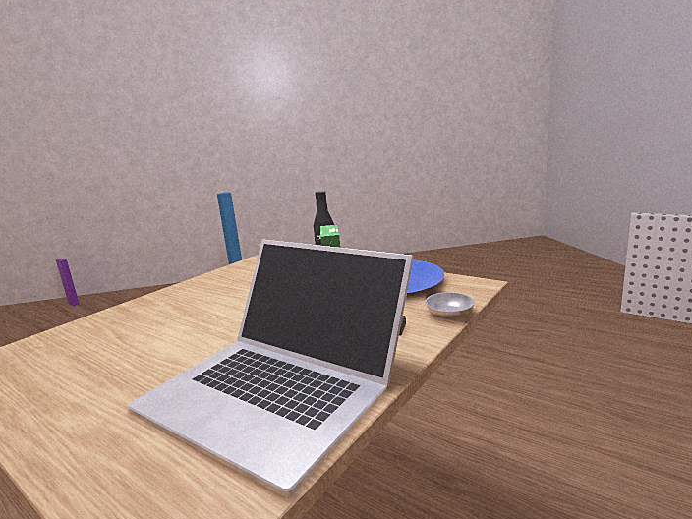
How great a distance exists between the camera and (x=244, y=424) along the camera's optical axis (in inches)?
23.35

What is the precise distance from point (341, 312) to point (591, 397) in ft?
5.526

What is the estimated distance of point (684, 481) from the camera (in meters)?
1.415

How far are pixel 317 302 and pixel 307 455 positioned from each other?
0.281 m

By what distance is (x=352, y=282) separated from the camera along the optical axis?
0.722m

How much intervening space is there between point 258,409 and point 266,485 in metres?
0.139

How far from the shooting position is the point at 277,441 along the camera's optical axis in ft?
1.813

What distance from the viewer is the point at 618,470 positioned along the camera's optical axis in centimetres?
148.4

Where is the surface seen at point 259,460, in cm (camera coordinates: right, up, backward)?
(-10.6, -24.7, -52.4)

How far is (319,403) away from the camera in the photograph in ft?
2.031

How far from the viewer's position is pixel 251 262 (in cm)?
138.0

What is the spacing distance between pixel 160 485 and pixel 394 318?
14.84 inches

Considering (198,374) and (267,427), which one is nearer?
(267,427)

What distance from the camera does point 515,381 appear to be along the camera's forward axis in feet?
6.673

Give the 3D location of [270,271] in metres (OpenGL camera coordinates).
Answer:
(-0.146, -0.026, -0.829)

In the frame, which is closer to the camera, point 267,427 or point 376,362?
point 267,427

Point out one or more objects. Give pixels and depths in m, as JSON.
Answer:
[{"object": "laptop", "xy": [292, 364], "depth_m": 0.733}, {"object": "bowl", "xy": [449, 304], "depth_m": 0.921}]

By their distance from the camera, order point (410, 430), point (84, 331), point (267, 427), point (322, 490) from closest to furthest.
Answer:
1. point (322, 490)
2. point (267, 427)
3. point (84, 331)
4. point (410, 430)
